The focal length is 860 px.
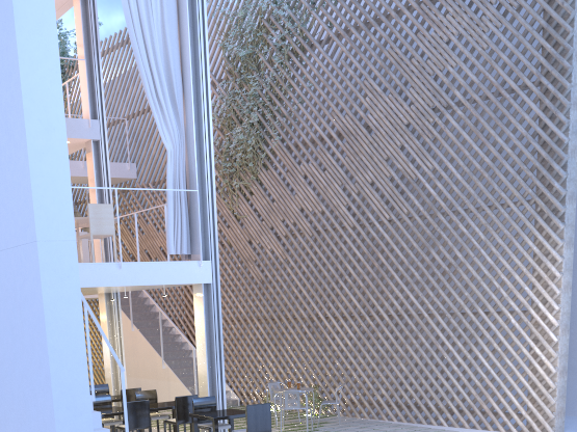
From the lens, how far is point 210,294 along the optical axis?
674 cm

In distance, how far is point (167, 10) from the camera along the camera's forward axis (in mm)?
6898

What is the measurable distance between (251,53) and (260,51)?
0.33ft

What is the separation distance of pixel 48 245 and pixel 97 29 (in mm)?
4744

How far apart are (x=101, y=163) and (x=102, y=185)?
0.60ft

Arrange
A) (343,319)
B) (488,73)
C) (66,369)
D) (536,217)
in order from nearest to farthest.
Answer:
(66,369) → (536,217) → (488,73) → (343,319)

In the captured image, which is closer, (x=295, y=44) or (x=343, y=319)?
(x=343, y=319)

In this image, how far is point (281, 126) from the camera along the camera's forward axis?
894cm

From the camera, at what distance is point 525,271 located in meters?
6.69

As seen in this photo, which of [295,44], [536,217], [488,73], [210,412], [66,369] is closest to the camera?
[66,369]

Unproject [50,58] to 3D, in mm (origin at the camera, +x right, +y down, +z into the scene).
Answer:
(-1058, -654, 4218)

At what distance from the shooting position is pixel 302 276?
851 cm

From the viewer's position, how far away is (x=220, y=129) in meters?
9.61

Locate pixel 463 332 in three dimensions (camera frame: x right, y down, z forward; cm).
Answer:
(140, 91, 707)

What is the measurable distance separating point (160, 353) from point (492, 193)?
4083 millimetres

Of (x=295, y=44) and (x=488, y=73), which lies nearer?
(x=488, y=73)

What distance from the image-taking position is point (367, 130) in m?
8.19

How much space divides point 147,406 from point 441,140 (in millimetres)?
3107

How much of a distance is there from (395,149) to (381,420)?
225cm

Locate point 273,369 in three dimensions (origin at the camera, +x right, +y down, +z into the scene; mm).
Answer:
(-133, 1484, 8765)

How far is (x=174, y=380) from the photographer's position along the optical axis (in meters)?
9.15

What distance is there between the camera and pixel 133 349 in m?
9.76

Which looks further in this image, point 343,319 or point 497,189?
point 343,319
